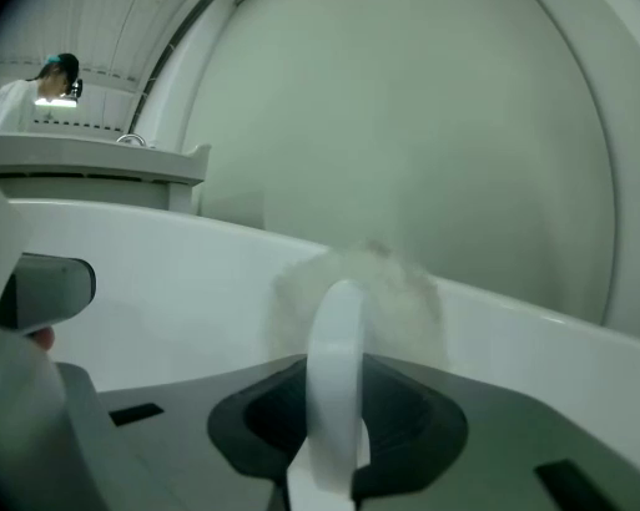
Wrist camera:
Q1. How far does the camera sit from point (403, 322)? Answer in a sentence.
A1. Point (403, 322) lies at roughly 0.111 m from the camera.

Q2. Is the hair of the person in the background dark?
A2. Yes, it's dark.

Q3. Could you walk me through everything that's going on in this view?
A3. The camera looks over a gripper with a pale upright piece in the middle and dark parts around its base, with a blurry, fluffy whitish thing just beyond it. Behind that is a glossy white curved surface like the side of a basin or tub, and a plain pale wall. At the upper left, a dark-haired person in white is looking down behind a pale ledge or counter.

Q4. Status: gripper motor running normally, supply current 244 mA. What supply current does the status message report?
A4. 244 mA

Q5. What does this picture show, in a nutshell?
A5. It shows a close-up from a gripper's camera of a fuzzy whitish thing against a smooth white basin-like surface, in a pale room with someone in the background.

